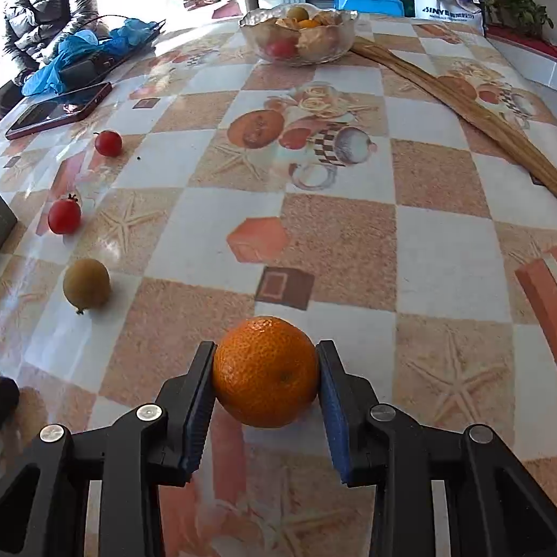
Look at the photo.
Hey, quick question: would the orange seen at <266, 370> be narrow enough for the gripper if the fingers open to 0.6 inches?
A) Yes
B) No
B
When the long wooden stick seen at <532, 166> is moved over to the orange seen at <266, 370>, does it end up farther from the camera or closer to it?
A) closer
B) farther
A
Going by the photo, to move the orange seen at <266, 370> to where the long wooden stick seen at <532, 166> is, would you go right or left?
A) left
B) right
B
